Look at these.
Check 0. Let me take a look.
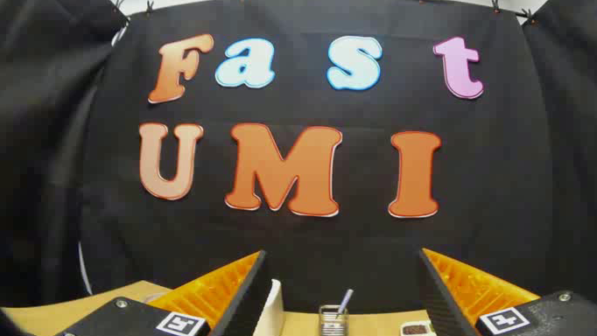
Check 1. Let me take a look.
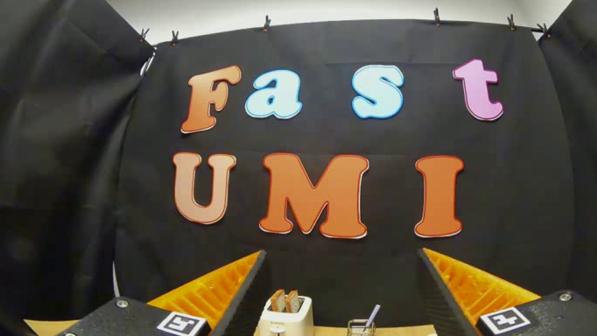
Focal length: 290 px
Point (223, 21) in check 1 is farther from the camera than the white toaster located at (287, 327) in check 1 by 1.251 meters.
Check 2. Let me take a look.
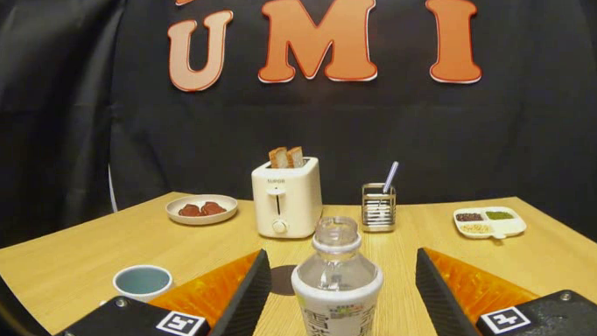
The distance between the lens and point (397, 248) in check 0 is 0.743 meters.
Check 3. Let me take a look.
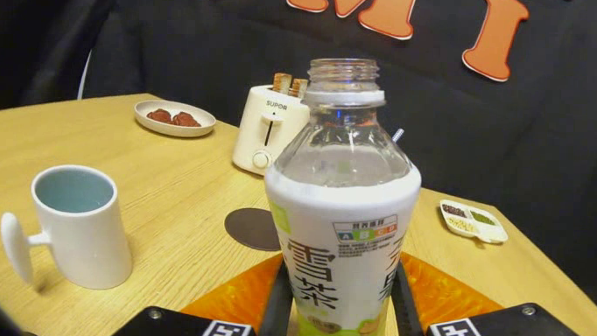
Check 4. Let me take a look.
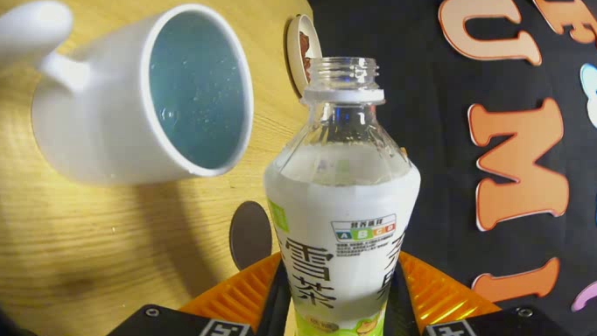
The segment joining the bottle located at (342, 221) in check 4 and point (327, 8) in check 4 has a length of 0.824 meters.
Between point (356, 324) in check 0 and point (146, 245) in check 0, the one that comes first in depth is point (356, 324) in check 0.
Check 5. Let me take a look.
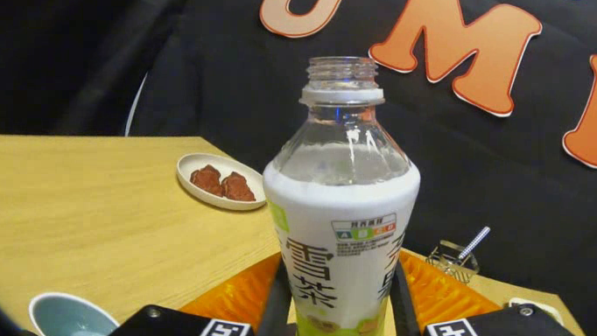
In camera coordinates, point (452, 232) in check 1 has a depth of 0.740 meters.
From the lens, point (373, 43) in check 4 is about 0.663 meters away.
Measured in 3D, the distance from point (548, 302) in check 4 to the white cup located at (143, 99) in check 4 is 1.001 meters.
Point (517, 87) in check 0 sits 0.761 meters from the camera.
